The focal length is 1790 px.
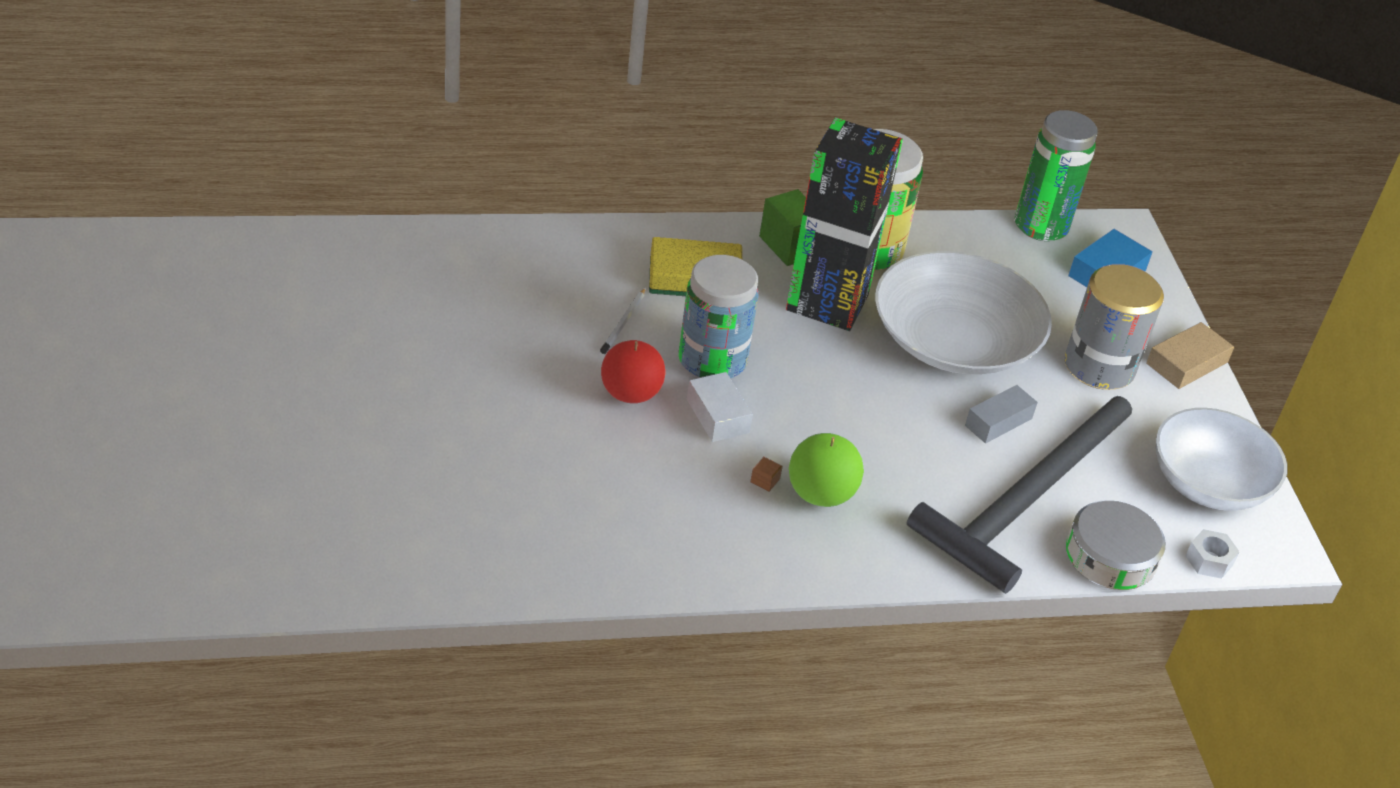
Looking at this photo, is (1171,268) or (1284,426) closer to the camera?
(1171,268)

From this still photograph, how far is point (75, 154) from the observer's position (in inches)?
131.30

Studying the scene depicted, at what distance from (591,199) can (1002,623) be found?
1.179 m

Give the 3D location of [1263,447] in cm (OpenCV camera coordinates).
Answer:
(54.5, 5.2, 173.6)

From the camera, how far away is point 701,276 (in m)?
1.703

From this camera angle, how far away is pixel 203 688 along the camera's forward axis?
2.508 metres

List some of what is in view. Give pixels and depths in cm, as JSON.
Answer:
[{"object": "bowl", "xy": [1219, 459], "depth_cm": 175.1}, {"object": "hammer", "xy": [1014, 501], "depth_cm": 165.2}]

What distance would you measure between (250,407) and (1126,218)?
99.2 centimetres

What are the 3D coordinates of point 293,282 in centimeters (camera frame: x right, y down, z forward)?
(-40.9, -11.2, 180.4)

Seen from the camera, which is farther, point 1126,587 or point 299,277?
point 299,277

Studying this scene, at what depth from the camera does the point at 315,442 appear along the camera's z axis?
1.649 m

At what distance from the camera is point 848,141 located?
5.670 ft

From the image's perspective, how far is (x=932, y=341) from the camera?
6.018ft

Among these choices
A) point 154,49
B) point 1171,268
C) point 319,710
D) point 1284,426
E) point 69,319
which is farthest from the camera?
point 154,49

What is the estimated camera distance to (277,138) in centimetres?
343.4

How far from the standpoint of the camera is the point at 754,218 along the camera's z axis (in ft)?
6.423

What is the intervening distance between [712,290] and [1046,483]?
1.186 feet

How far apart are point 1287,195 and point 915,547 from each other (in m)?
2.312
